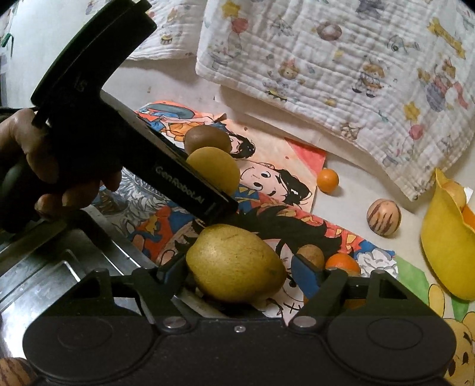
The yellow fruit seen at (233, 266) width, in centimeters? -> 5.6
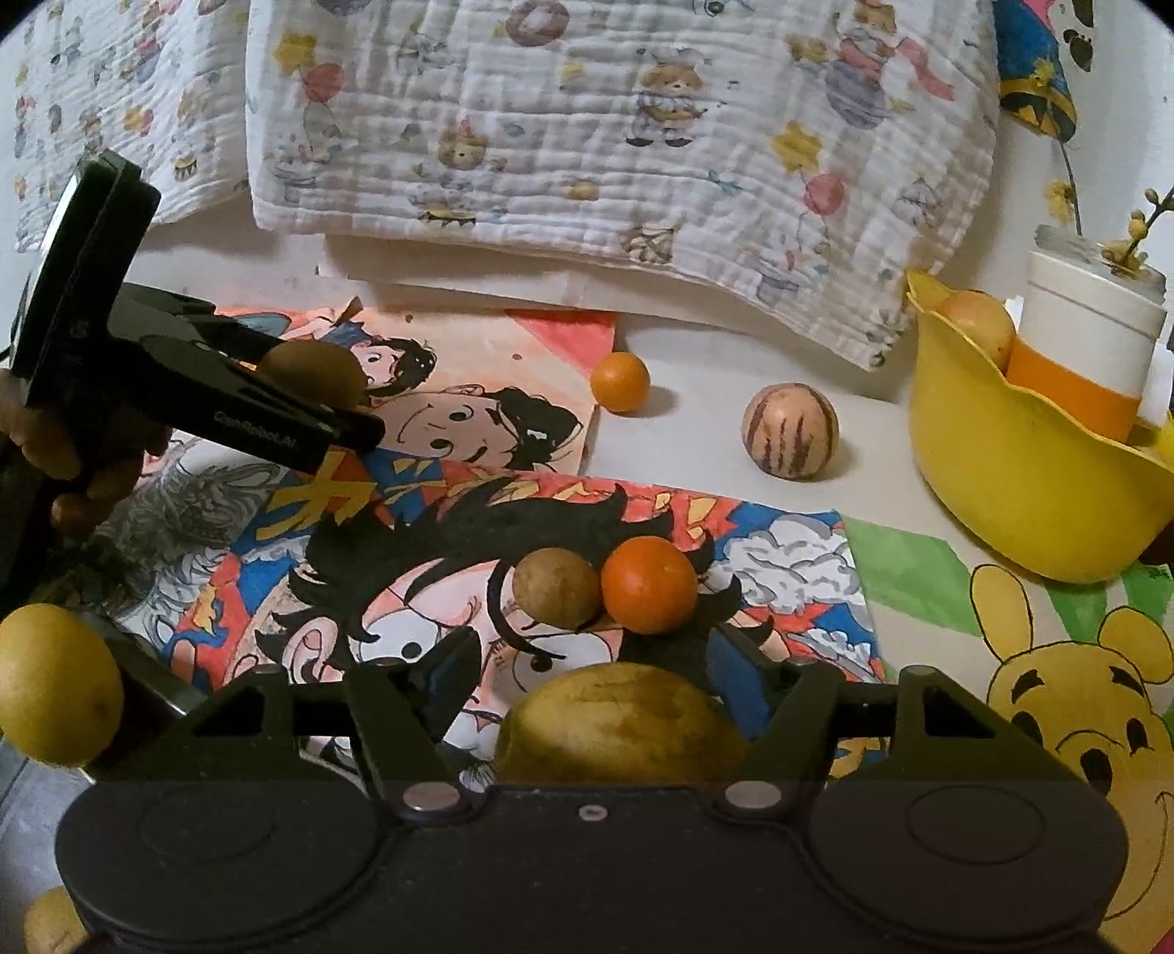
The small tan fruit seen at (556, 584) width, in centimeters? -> 3.1
